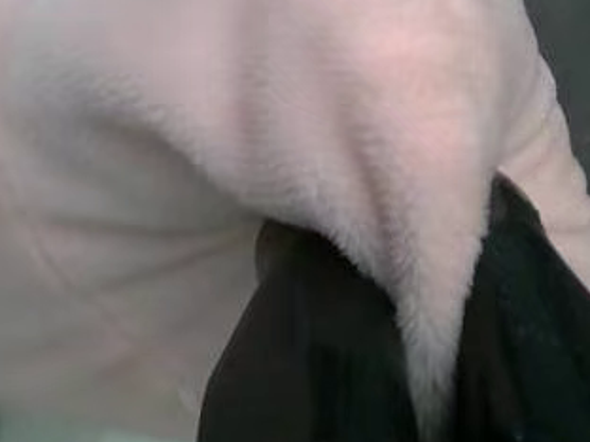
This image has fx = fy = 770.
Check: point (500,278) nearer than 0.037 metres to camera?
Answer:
no
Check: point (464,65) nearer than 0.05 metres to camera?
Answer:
no
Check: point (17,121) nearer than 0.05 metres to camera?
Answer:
no
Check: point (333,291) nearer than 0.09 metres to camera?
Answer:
yes
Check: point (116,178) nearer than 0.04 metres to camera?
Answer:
no
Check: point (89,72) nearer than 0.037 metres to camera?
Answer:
no
